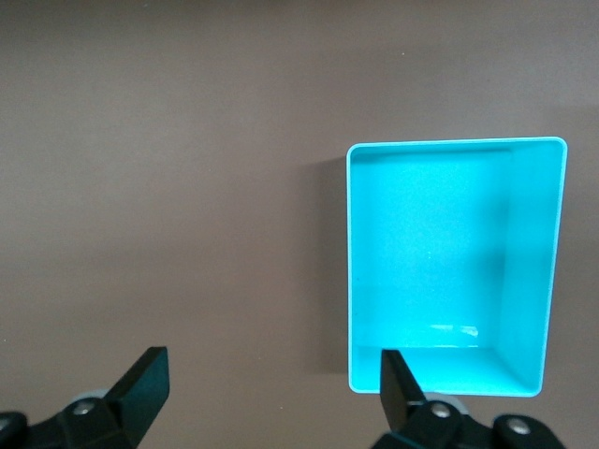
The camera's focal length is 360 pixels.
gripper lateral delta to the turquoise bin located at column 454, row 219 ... 23.2 centimeters right
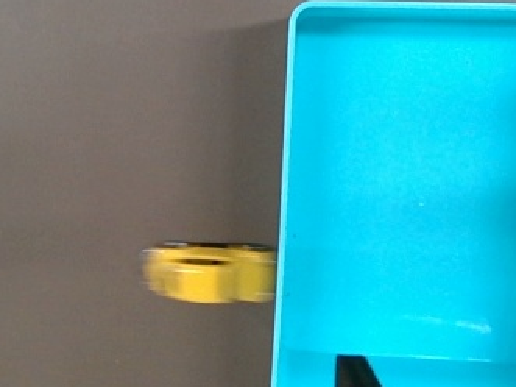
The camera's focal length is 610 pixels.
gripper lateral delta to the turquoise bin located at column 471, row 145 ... 23.2 centimeters right
